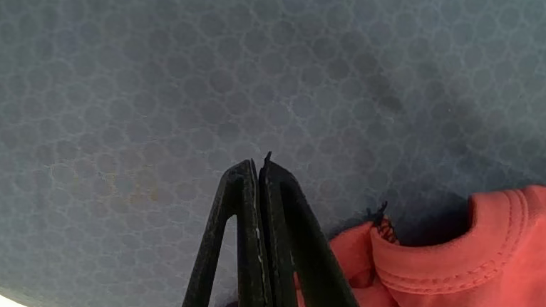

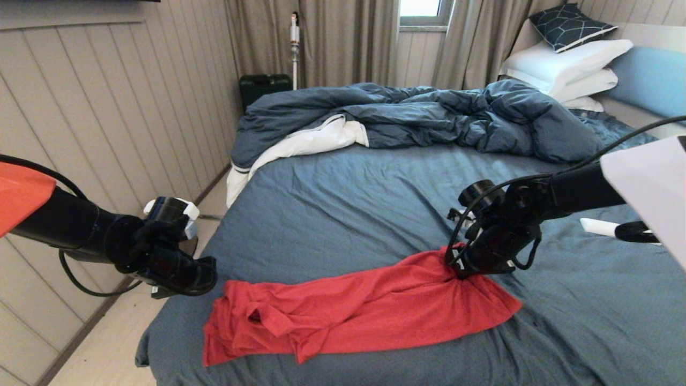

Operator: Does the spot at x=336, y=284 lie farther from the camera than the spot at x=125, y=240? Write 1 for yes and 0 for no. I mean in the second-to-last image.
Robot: 0
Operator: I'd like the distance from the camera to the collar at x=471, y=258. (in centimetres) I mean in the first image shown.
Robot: 12.8 cm
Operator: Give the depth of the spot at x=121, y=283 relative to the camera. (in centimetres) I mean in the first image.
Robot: 15.5 cm
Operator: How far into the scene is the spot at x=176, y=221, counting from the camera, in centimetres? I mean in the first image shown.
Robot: 14.2 cm
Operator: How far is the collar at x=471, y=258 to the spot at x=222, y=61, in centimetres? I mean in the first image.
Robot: 8.4 cm
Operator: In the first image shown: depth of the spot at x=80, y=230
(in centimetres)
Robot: 14.3 cm
